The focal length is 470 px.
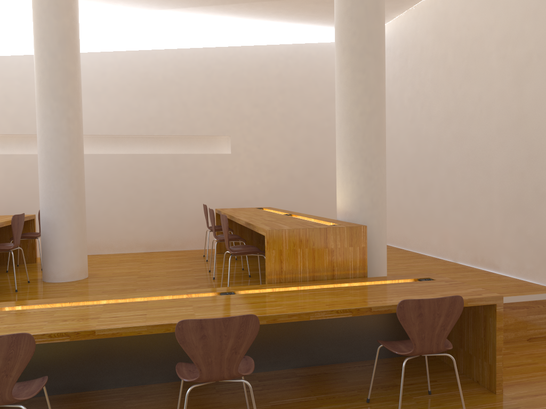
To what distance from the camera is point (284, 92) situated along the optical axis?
704 cm

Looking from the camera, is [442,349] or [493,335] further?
[493,335]

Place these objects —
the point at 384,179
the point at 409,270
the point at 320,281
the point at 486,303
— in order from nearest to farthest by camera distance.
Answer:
the point at 486,303, the point at 320,281, the point at 384,179, the point at 409,270

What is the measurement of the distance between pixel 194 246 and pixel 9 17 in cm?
392

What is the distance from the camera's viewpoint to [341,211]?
159 inches

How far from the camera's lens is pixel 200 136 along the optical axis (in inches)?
269

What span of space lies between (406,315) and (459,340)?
1022mm

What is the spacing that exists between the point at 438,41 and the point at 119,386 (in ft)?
16.3

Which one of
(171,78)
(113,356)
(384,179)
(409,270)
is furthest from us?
(171,78)

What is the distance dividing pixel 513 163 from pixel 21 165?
19.3 feet

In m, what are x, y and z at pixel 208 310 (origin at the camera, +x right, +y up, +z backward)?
(-0.36, -0.59, -2.62)

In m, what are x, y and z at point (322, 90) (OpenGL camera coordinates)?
(0.76, 1.73, -7.17)

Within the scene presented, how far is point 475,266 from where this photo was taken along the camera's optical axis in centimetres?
503

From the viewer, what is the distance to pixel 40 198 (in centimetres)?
466

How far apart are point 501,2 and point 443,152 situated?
1.68 metres

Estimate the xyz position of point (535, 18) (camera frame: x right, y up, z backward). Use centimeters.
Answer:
(230, 163, -415)

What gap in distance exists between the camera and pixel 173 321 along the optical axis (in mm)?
2428

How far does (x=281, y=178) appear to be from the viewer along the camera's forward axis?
7.07 meters

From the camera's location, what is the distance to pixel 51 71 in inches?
179

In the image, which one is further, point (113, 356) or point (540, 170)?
point (540, 170)

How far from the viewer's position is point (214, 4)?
5968 millimetres

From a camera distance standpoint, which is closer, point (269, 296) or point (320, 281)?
point (269, 296)

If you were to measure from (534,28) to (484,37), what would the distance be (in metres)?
0.68
